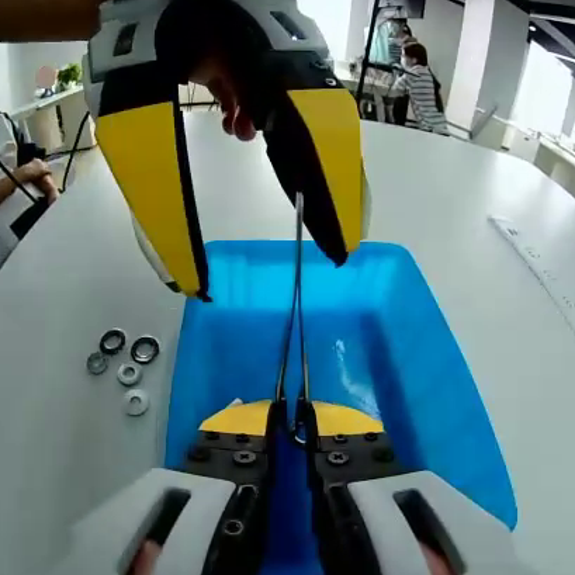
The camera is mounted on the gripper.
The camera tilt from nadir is 45 deg.
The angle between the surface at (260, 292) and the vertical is 7 deg.
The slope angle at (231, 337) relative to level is 4 deg.
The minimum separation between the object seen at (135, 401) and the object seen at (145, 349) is 2 cm.
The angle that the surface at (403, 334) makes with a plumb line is 9 deg.
